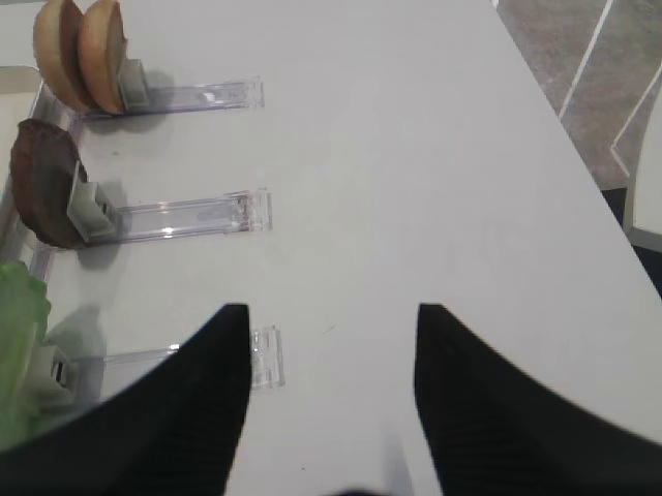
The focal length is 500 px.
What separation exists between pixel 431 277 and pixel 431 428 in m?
0.270

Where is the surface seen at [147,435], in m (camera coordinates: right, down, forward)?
(-0.024, 0.026, 0.065)

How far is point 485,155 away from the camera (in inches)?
17.86

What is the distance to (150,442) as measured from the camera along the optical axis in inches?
2.49

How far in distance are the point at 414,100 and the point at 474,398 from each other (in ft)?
1.474

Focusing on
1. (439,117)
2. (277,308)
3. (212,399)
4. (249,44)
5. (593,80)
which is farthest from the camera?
(593,80)

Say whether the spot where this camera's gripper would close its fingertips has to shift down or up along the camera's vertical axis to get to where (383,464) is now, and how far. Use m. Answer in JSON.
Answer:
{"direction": "down", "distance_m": 0.109}

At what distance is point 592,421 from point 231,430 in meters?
0.067

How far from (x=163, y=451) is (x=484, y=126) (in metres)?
0.463

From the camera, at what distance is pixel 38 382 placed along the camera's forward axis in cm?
27.0

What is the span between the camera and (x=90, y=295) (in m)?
0.355

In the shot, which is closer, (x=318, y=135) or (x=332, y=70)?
(x=318, y=135)

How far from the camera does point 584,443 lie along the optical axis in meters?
0.064

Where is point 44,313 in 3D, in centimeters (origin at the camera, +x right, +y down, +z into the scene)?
(-16.6, 4.7, 29.3)

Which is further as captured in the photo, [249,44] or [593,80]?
[593,80]

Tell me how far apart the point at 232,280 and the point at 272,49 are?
0.294 m

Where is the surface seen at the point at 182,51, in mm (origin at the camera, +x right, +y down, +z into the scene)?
(-161, -193, 541)

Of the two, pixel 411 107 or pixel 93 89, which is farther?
pixel 411 107

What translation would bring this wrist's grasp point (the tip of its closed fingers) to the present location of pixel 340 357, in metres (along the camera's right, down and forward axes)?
(0.005, 0.057, 0.210)

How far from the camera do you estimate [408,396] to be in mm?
318

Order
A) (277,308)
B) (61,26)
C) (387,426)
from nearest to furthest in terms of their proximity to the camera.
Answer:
(387,426) → (277,308) → (61,26)

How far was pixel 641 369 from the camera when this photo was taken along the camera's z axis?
333mm

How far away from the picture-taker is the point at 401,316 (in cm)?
35.2

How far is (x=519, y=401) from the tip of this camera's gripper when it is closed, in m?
0.054

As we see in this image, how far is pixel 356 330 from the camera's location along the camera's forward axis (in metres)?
0.344

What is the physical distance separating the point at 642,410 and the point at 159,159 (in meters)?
0.404

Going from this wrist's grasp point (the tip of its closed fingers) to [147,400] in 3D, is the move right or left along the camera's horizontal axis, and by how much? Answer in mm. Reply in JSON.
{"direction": "left", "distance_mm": 27}
